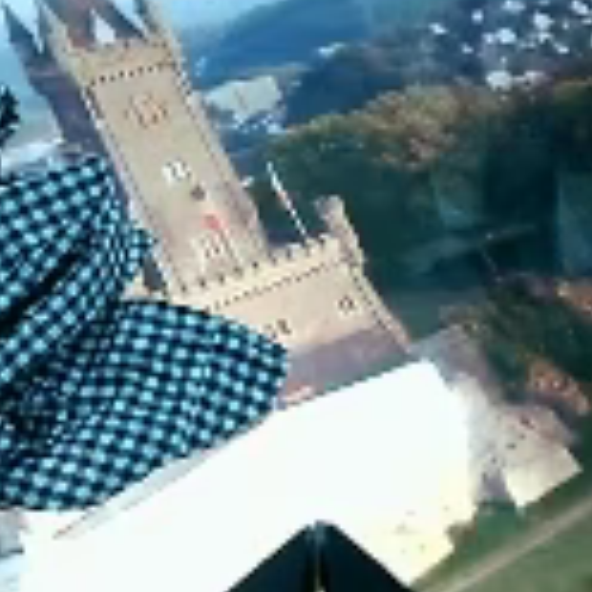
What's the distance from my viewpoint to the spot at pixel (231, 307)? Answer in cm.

60.7 cm

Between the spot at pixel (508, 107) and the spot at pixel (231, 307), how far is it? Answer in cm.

20.4 cm

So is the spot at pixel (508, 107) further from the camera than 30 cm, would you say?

yes

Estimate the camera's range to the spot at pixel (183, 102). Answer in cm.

68.0 cm

